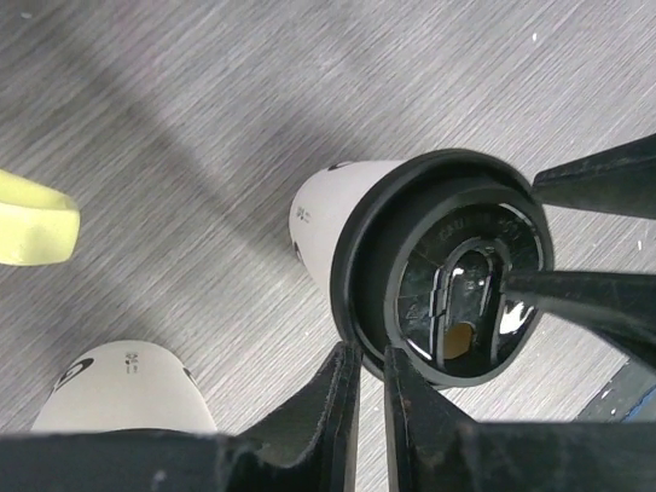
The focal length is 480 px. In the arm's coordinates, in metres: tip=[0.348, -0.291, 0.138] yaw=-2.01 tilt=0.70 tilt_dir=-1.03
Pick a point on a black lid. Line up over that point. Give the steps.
Black lid: pixel (450, 220)
Where the gripper would land: (274, 263)
Error right in the image: about 0.027 m
Error up in the image: about 0.039 m
Image right, in the arm's axes = (cos(yaw), sin(yaw)) = (cos(-2.01), sin(-2.01)) = (-0.425, -0.905)
Image up, in the arm's axes = (-sin(yaw), cos(yaw)) = (0.905, -0.425)
Move = error right * image right + error up * image up = 0.027 * (-0.425, -0.905) + 0.039 * (0.905, -0.425) = (0.024, -0.041) m
Goal = tip + move = (0.348, -0.291) + (0.024, -0.041) = (0.372, -0.332) m
Length of the move = sqrt(0.024^2 + (-0.041)^2) = 0.048 m
Already lined up (within 0.02 m)? 0.048 >= 0.02, so no
